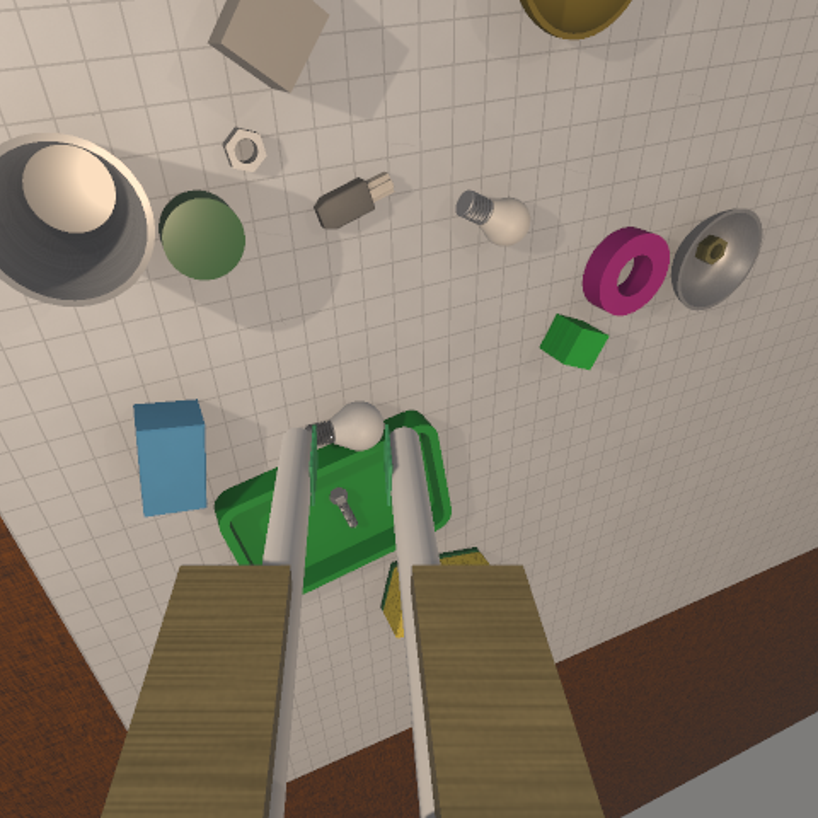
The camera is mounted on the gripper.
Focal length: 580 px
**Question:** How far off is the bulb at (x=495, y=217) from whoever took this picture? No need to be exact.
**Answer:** 0.36 m

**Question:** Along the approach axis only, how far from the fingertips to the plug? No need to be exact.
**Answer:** 0.24 m

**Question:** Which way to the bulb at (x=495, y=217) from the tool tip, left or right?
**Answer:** right

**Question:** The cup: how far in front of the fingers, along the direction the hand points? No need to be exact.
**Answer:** 0.20 m

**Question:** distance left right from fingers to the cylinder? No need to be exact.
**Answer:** 0.08 m to the left

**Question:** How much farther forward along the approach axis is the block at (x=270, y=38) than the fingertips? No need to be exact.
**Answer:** 0.20 m

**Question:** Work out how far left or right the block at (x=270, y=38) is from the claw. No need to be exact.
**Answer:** 0.04 m to the left

